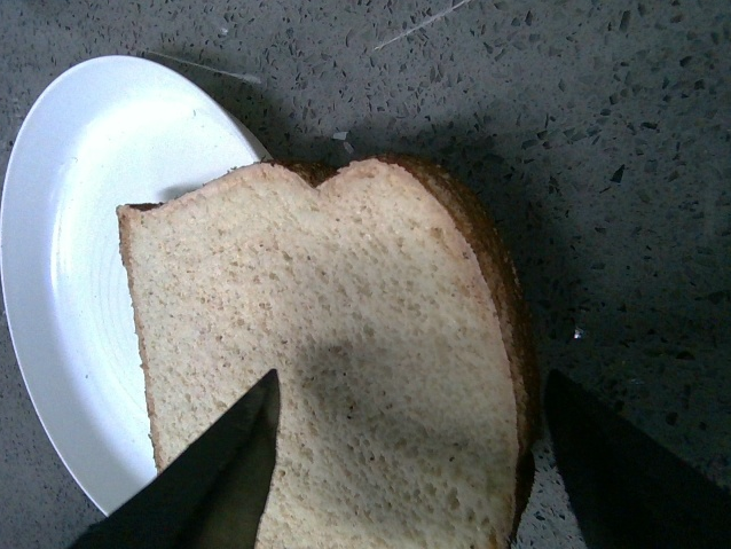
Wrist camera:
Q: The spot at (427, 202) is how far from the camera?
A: About 0.081m.
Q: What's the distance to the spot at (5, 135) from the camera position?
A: About 0.233m.
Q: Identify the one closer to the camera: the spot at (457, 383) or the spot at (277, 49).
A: The spot at (457, 383).
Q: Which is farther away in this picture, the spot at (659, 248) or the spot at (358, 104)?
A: The spot at (358, 104).
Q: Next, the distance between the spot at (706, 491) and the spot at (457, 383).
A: About 0.040m.
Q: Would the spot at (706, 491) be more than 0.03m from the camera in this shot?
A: Yes.
